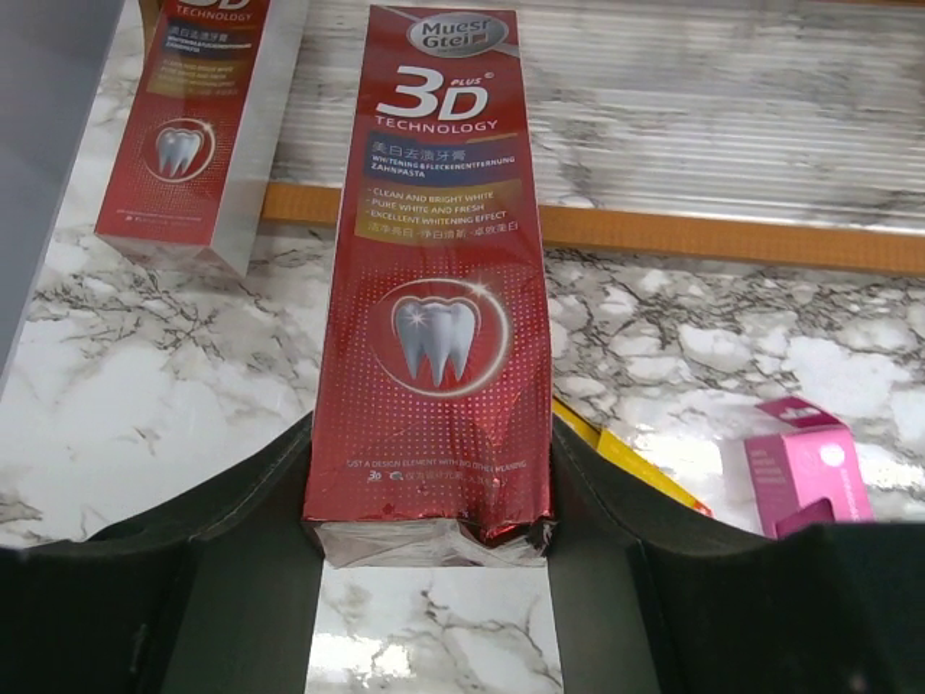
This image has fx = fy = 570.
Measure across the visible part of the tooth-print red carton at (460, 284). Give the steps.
Actual size ≈ 5.1 cm
Edge pixels: (332, 285), (543, 284)
Size in pixels = √((543 − 332)² + (285 − 284)²) = 211 px
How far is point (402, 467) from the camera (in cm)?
11.6
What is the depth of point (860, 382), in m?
0.30
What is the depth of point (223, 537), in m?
0.07
